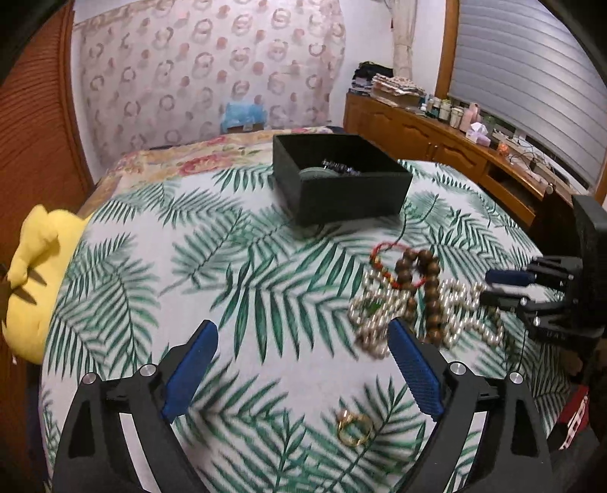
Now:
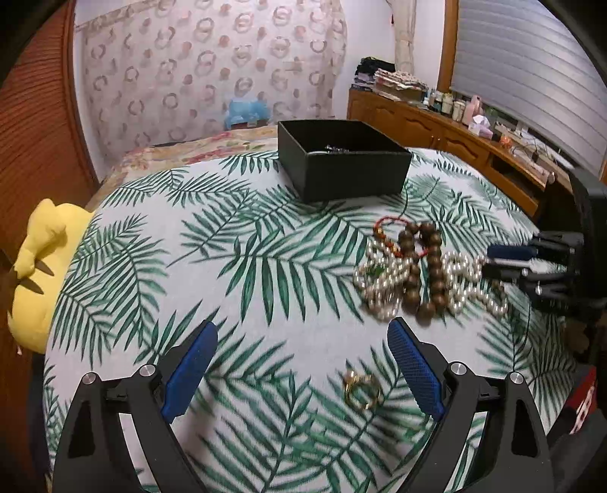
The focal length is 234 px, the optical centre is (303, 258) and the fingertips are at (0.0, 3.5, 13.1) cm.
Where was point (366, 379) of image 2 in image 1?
[359, 418]
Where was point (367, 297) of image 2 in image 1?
[362, 334]
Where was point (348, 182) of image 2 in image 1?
[345, 204]
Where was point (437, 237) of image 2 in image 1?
[435, 266]
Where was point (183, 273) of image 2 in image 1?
[174, 303]
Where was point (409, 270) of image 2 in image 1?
[406, 305]
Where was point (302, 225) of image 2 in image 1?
[297, 252]
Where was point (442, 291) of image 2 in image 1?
[439, 325]
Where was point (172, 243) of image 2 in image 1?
[162, 268]
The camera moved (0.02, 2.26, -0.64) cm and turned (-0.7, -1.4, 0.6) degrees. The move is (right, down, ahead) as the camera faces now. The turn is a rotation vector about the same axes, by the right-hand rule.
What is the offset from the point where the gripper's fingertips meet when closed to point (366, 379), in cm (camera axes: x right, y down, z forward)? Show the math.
Match in image 1: (359, 418)
Lens distortion: too large to triangulate
Depth ≈ 12.4 cm
Right of the camera ≈ 3.8 cm
Down from the camera ≈ 7.3 cm
From the fingertips = (right, down, depth) − fingertips = (3.8, 7.3, 12.4) − (0.0, 3.5, 13.1) = (3.8, 3.8, -0.7) cm
Between the fingers? no
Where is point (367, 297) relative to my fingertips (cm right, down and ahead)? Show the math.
Match in image 1: (362, 334)
Lens distortion: too large to triangulate
Depth ≈ 15.4 cm
Right of the camera ≈ 4.3 cm
Down from the camera ≈ 2.7 cm
From the fingertips = (right, down, depth) − fingertips = (4.3, 2.7, 15.4) − (0.0, 3.5, 13.1) = (4.3, -0.8, 2.3) cm
Between the fingers? no
